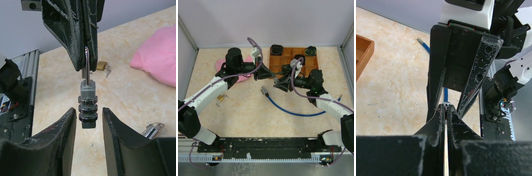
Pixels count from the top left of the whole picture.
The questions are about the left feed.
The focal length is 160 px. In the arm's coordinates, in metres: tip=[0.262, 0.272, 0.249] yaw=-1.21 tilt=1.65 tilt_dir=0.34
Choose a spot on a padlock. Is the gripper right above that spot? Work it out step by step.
Padlock: at (87, 91)
Where the gripper would land: (90, 111)
Error right in the picture ~ 0.009 m
Error up in the picture ~ -0.016 m, after correcting for the viewing angle (in raw pixels, the point is above the landing spot)
Picture right, in the arm's axes = (cos(yaw), sin(yaw)) = (cos(-1.21), sin(-1.21)) = (0.353, -0.936)
Picture up, in the arm's axes = (-sin(yaw), cos(yaw)) = (0.936, 0.353)
Move = error right * picture right + error up * picture up = 0.009 * (0.353, -0.936) + (-0.016) * (0.936, 0.353) = (-0.012, -0.014) m
Target = tip + move = (0.262, 0.272) + (-0.012, -0.014) = (0.250, 0.258) m
Distance to move = sqrt((-0.012)**2 + (-0.014)**2) = 0.018 m
Lined up (within 0.02 m)? 0.018 < 0.02, so yes
